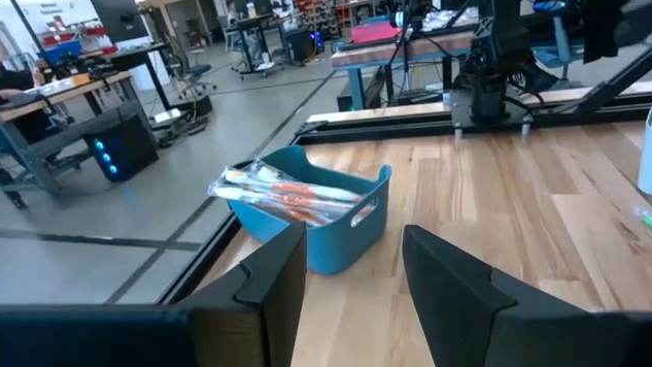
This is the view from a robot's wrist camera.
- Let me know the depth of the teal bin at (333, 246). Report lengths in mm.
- 340 mm
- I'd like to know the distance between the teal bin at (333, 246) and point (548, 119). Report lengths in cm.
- 46.1 cm
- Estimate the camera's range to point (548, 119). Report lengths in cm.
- 55.7 cm
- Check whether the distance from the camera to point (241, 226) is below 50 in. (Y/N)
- Y
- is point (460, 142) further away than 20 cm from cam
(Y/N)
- Y
